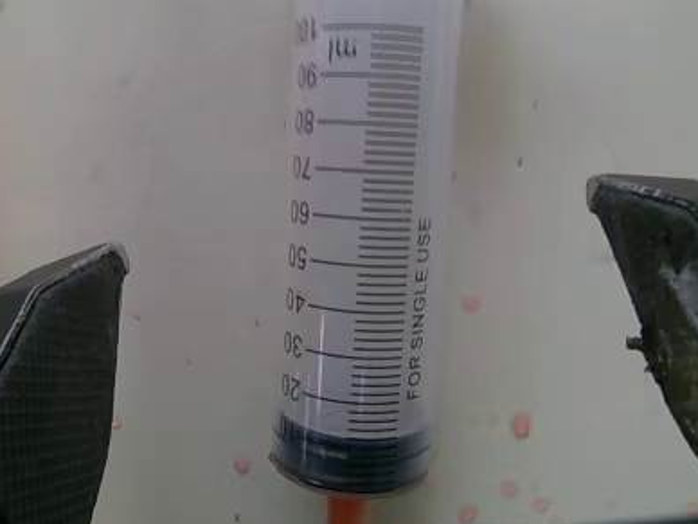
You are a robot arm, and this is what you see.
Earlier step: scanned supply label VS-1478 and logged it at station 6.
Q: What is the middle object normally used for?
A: It is normally used to draw up and dispense measured amounts of liquid.
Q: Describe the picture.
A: A clear plastic syringe with black markings and a dark plunger seal lies on a pale surface with reddish spots, between two dark gripper fingers.
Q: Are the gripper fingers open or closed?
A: The gripper fingers are open.
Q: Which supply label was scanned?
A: The scanned supply label was VS-1478.
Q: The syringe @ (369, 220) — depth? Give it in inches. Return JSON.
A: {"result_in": 5.6}
